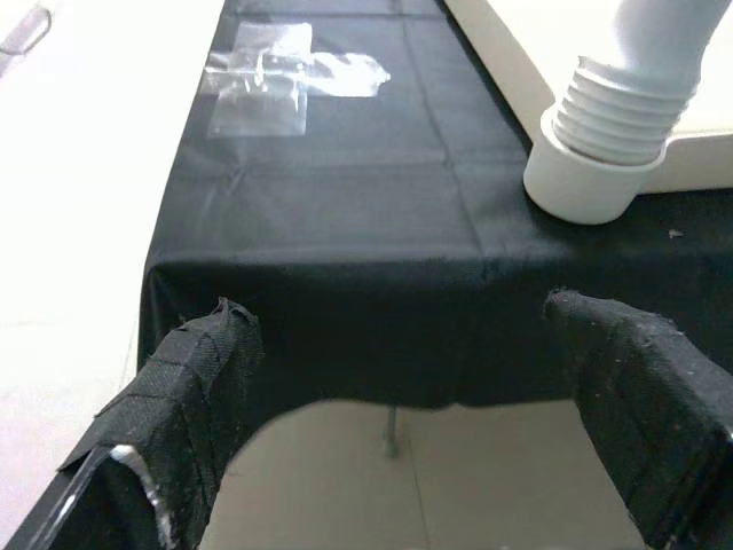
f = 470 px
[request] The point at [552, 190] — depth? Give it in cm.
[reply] 26.0 centimetres
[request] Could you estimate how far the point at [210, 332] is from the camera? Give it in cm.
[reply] 8.2 centimetres
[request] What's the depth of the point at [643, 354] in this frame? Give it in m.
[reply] 0.072 metres
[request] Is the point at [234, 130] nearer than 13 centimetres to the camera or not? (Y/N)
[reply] N
